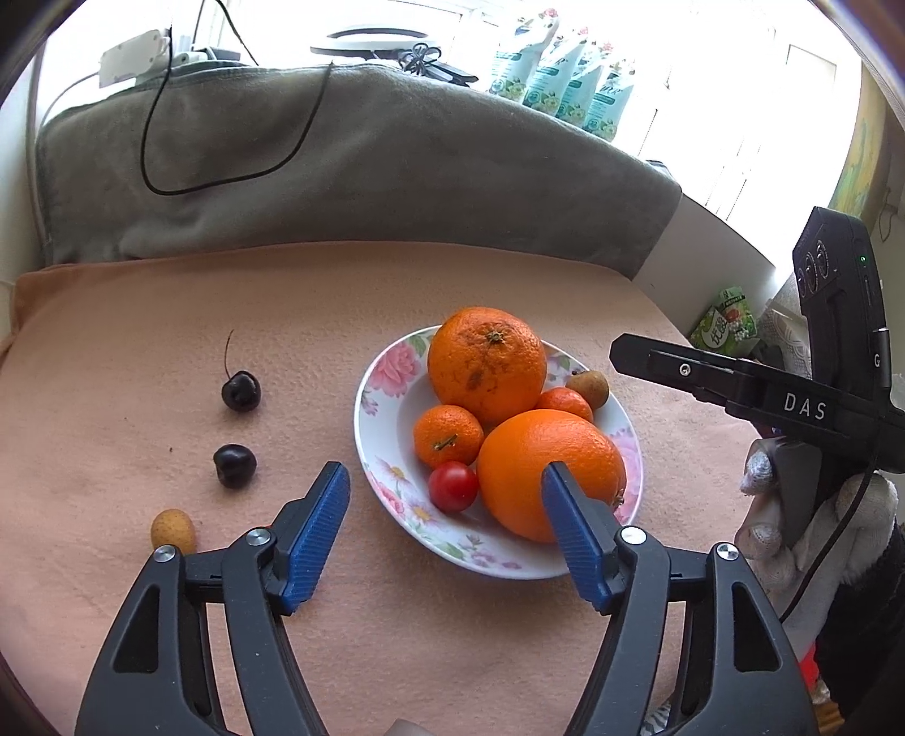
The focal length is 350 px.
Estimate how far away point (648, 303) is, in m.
0.444
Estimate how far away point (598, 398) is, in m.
0.216
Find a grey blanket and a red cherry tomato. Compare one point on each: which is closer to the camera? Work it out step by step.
Grey blanket: pixel (400, 157), depth ≈ 26.5 cm
Red cherry tomato: pixel (453, 481), depth ≈ 16.0 cm
Comparison: 16.0 < 26.5
Closer: red cherry tomato
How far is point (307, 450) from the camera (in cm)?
18.6
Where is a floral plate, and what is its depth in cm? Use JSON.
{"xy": [394, 392], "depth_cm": 20.5}
